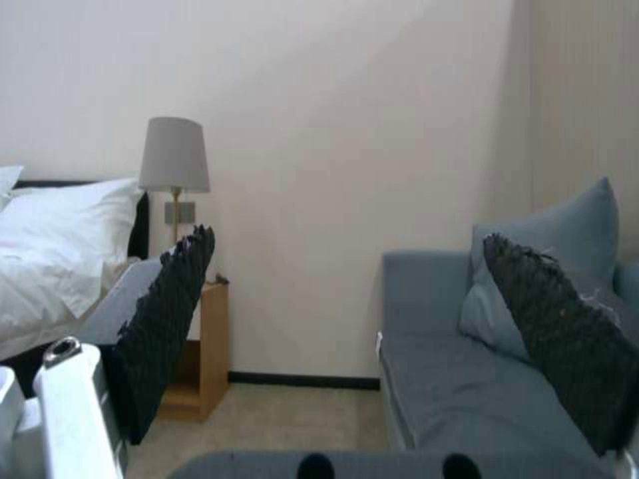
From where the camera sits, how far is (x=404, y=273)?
1.60 meters

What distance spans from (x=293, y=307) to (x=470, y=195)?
1.04 m

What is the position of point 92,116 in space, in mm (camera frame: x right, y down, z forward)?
(-1287, -527, 1824)

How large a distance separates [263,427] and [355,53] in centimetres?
146.1

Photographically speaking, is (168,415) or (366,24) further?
(366,24)

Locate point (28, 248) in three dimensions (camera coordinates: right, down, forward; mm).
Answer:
(-1044, 21, 1154)

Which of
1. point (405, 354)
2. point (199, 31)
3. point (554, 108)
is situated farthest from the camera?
point (199, 31)

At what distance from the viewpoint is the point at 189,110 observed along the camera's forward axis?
179.2 centimetres

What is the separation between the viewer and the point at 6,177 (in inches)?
68.39

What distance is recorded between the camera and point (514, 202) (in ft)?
5.50

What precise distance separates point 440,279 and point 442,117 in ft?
2.12

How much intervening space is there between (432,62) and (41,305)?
185.9 cm

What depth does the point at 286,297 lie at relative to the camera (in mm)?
1772

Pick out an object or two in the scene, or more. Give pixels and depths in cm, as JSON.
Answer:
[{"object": "sofa", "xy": [452, 359], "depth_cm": 114.8}, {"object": "lamp", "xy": [175, 156], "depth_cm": 143.9}]

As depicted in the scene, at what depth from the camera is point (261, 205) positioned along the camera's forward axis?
5.836 feet

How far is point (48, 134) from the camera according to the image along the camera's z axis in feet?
6.03

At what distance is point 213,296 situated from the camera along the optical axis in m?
1.54

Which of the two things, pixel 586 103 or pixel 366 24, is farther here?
pixel 366 24
